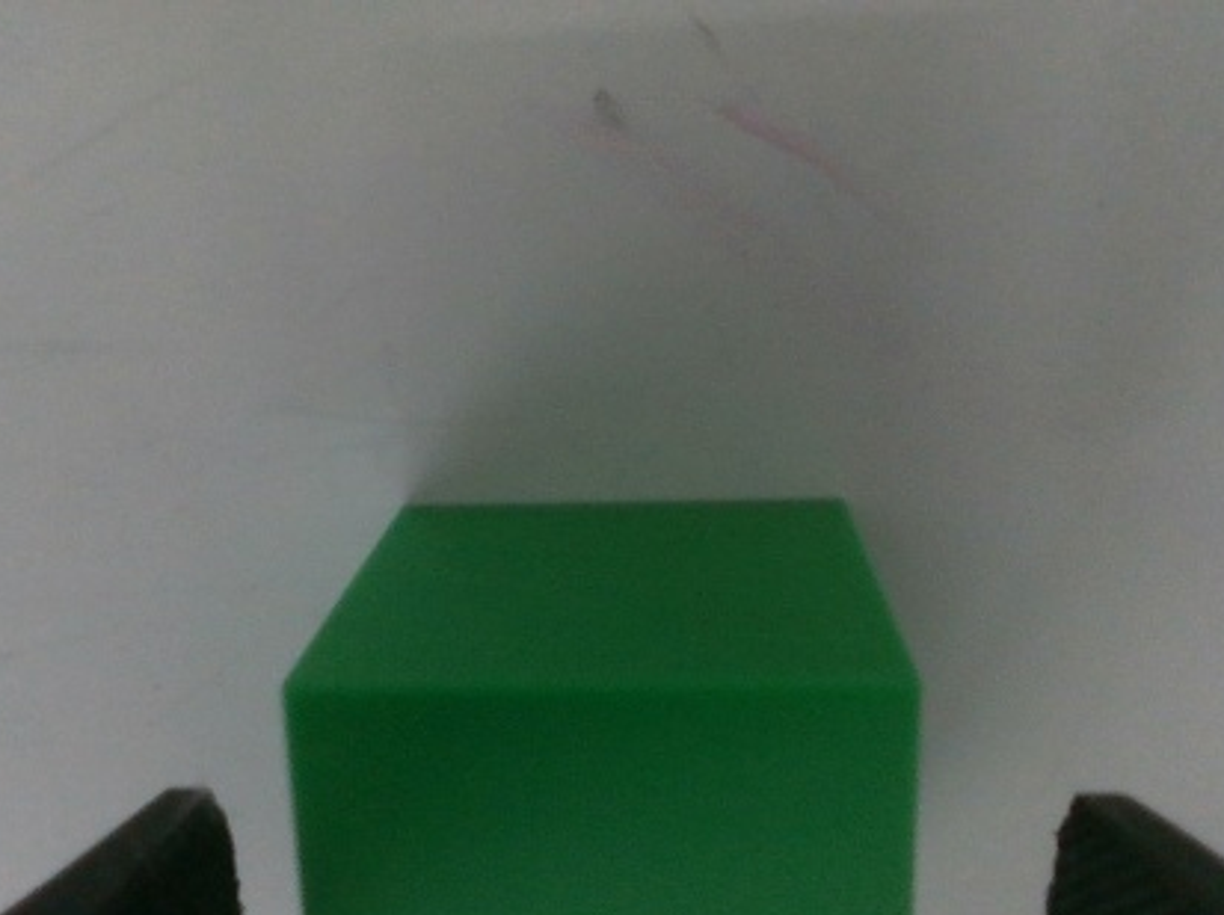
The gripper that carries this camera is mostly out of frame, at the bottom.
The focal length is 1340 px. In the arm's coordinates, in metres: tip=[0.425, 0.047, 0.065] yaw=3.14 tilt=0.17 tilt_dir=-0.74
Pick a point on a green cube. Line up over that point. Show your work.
Green cube: pixel (603, 777)
Spot straight below the gripper: (643, 887)
Gap right in the image ≈ -0.003 m
Gap up in the image ≈ 0.010 m
Image right, in the arm's axes = (cos(yaw), sin(yaw)) = (cos(3.14), sin(3.14)) = (-1.000, 0.002)
Image up, in the arm's axes = (-sin(yaw), cos(yaw)) = (-0.002, -1.000)
Move = gap right · image right + gap up · image up = -0.003 · (-1.000, 0.002) + 0.010 · (-0.002, -1.000) = (0.003, -0.010) m
New position = tip + move = (0.425, 0.047) + (0.003, -0.010) = (0.428, 0.037) m
Length of the move = √(0.003² + (-0.010)²) = 0.010 m
Already lined up (within 0.02 m)? 0.010 < 0.02, so yes
